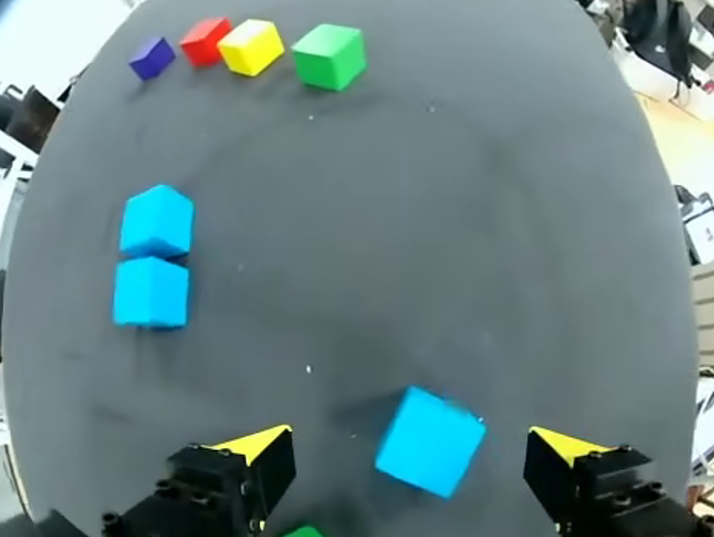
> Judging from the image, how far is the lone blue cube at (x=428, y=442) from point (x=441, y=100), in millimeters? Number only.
173
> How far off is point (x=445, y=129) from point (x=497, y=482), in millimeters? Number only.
179
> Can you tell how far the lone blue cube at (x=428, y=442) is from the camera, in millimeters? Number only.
94
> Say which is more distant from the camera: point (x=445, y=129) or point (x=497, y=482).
point (x=445, y=129)
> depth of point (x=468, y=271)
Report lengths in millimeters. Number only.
137
